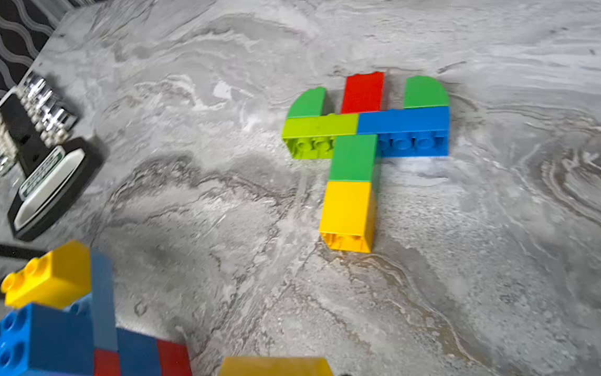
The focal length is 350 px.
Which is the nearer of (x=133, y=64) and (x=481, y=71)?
(x=481, y=71)

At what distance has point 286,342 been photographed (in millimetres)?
251

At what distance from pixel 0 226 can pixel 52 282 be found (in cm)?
34.1

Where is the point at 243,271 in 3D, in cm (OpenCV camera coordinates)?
(-4.9, 6.4, 28.8)

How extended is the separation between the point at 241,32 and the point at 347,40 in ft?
0.479

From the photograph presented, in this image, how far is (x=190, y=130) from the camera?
15.38 inches

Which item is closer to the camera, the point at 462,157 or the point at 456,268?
the point at 456,268

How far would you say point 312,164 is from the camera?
1.039ft

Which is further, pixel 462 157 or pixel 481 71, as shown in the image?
pixel 481 71

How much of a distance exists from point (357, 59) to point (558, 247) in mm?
226

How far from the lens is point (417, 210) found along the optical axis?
267 mm

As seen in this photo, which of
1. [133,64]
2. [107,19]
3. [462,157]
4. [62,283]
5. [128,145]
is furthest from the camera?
[107,19]

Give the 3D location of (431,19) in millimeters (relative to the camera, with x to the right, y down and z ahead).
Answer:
(123, -150, 351)

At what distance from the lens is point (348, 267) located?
262 mm

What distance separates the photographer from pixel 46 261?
19.1cm

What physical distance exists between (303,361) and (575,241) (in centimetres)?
21.0

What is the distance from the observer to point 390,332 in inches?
9.21

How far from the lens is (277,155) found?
334mm

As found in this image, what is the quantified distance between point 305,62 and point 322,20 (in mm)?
58

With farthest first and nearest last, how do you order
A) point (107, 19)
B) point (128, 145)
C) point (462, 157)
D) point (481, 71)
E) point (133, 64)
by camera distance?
1. point (107, 19)
2. point (133, 64)
3. point (128, 145)
4. point (481, 71)
5. point (462, 157)

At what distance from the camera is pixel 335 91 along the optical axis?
0.348 m

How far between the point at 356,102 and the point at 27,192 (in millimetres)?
400

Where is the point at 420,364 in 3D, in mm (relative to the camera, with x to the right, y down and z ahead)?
(73, 102, 221)
